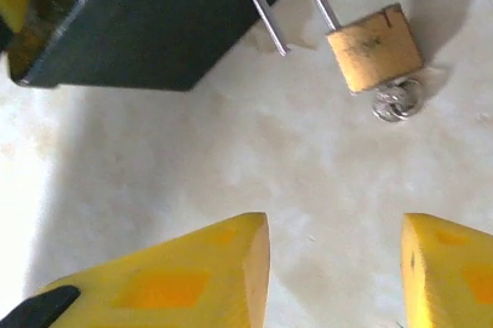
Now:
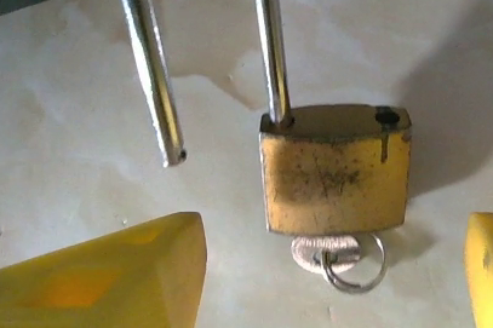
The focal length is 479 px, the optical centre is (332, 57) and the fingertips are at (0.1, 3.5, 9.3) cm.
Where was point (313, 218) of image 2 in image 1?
[368, 73]
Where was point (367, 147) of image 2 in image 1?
[377, 20]
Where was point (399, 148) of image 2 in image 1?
[395, 17]
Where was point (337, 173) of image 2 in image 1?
[368, 41]
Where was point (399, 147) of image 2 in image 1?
[395, 16]
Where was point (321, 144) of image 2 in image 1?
[353, 27]
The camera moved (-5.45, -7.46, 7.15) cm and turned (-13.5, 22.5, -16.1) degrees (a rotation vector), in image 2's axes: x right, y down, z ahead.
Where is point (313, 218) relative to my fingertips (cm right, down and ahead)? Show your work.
In image 1: (368, 73)
Lens distortion: small
Corrected for the turn = (368, 73) rotated by (13.5, -22.5, 16.1) degrees = (186, -61)
Disparity in y = -61 - 218 = -279 px
Pixels from centre = -61 - 57 = -118 px
Depth = (focal length × move down - pixels from centre × move ahead) / disparity = (479 × (-7.46) - (-118) × 7.15) / (-279) = (-3573.34 - (-843.7)) / (-279) = -2729.64 / (-279) = 9.8 cm
Right of the camera = (x - centre x) × depth / focal length = (313 - 332) × 9.8 / 479 = -0.4 cm
Down from the camera = (y - centre y) × depth / focal length = (218 - 57) × 9.8 / 479 = 3.3 cm
From the fingertips = (right, down, depth) - fingertips = (-0.4, 3.3, 9.8) - (0.1, 3.5, 9.3) = (-0.5, -0.2, 0.5) cm
Between the fingers? maybe
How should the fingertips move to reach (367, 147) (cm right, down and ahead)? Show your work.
In image 1: (377, 20)
Lens distortion: small
Corrected for the turn = (377, 20) rotated by (13.5, -22.5, 16.1) degrees = (210, -114)
Disparity in y = -114 - 147 = -261 px
Pixels from centre = -114 - 57 = -171 px
Depth = (focal length × move down - pixels from centre × move ahead) / disparity = (479 × (-7.46) - (-171) × 7.15) / (-261) = (-3573.34 - (-1222.65)) / (-261) = -2350.69 / (-261) = 9.0 cm
Right of the camera = (x - centre x) × depth / focal length = (367 - 332) × 9.0 / 479 = 0.7 cm
Down from the camera = (y - centre y) × depth / focal length = (147 - 57) × 9.0 / 479 = 1.7 cm
From the fingertips = (right, down, depth) - fingertips = (0.7, 1.7, 9.0) - (0.1, 3.5, 9.3) = (0.6, -1.8, -0.3) cm
Between the fingers? maybe
